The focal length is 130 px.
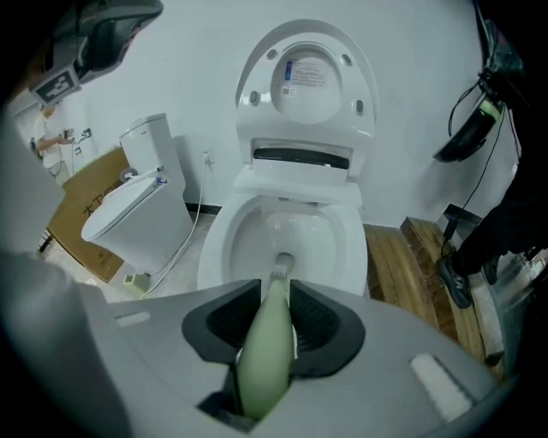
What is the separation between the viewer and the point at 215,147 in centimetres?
57.5

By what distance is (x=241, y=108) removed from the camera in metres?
0.299

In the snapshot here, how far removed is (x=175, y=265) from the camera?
0.589m

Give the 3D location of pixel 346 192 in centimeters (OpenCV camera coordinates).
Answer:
(21.3, -7.5, 36.1)

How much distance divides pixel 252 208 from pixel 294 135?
0.815ft

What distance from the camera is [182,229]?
0.681 m

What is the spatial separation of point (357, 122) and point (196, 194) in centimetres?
95.4

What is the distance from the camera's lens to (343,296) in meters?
0.071

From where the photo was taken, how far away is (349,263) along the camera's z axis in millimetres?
232

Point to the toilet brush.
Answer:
(265, 352)

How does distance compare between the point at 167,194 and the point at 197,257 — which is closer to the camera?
the point at 167,194

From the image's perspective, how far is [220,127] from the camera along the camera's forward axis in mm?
507

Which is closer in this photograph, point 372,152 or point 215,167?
point 372,152

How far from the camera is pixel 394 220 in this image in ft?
2.213

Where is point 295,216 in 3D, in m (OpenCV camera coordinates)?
(0.074, 0.001, 0.483)

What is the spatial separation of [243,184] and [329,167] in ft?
0.871

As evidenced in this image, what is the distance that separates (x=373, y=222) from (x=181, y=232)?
1208mm

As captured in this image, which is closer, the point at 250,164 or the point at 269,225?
the point at 250,164
